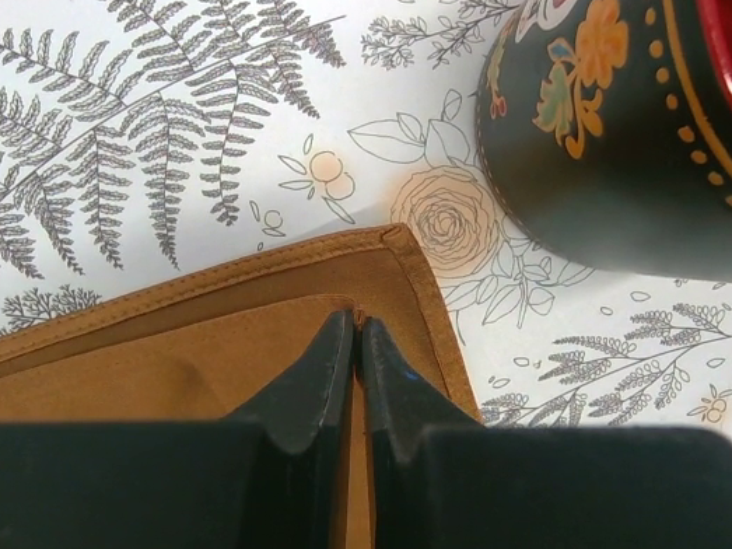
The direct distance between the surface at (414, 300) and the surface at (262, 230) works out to 5 cm.
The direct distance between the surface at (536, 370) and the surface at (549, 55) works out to 11 cm.
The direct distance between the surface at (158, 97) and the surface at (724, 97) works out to 16 cm.
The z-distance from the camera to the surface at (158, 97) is 18 cm.
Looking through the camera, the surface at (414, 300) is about 18 cm away.
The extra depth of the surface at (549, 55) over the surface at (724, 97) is 4 cm.
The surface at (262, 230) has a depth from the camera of 18 cm.
